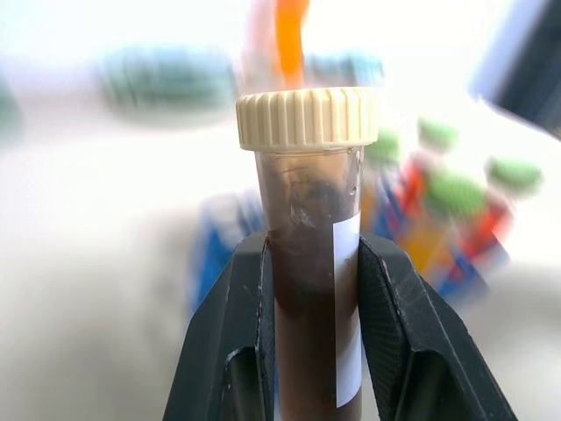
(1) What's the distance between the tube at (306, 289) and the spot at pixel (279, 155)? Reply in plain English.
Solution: From the tube at (306, 289) to the spot at pixel (279, 155) it is 3.3 cm.
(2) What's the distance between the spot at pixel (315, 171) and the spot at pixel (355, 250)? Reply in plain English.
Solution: From the spot at pixel (315, 171) to the spot at pixel (355, 250) it is 2.3 cm.
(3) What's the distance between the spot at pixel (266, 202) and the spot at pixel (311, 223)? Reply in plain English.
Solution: From the spot at pixel (266, 202) to the spot at pixel (311, 223) it is 1.3 cm.
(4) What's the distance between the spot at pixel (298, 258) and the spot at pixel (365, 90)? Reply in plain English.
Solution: From the spot at pixel (298, 258) to the spot at pixel (365, 90) it is 4.1 cm.
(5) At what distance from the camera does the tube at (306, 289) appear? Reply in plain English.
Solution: The tube at (306, 289) appears at a camera distance of 8.4 cm.
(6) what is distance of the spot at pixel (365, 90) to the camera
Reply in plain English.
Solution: From the viewpoint of this photo, the spot at pixel (365, 90) is 7.6 cm away.
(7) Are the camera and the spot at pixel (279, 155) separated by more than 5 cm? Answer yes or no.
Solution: yes
